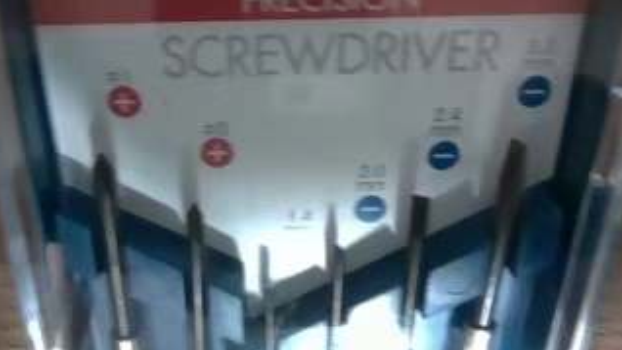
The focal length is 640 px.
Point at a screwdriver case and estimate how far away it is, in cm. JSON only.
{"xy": [313, 124], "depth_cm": 8.2}
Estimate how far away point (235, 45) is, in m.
0.078
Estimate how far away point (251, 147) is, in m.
0.084
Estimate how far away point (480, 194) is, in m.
0.087
